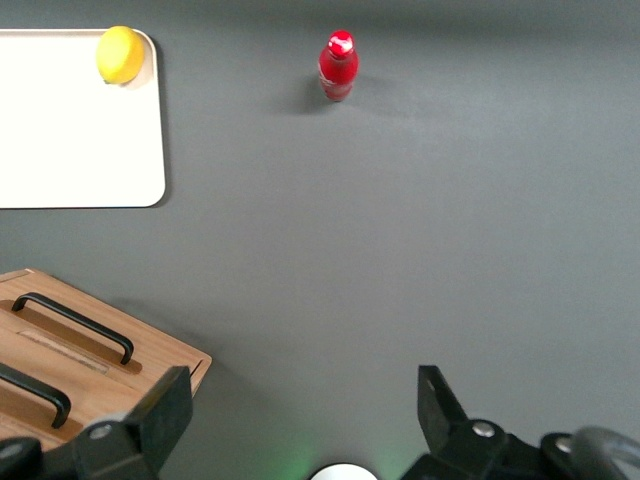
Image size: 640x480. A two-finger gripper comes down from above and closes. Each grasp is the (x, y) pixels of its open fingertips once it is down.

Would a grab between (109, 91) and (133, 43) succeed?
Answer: No

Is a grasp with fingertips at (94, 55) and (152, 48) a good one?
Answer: Yes

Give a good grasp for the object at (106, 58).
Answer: [[94, 45], [154, 55]]

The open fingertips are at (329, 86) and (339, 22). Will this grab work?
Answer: Yes

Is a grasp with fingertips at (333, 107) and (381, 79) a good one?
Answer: No

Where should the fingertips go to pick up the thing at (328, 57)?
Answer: [[315, 74], [363, 40]]

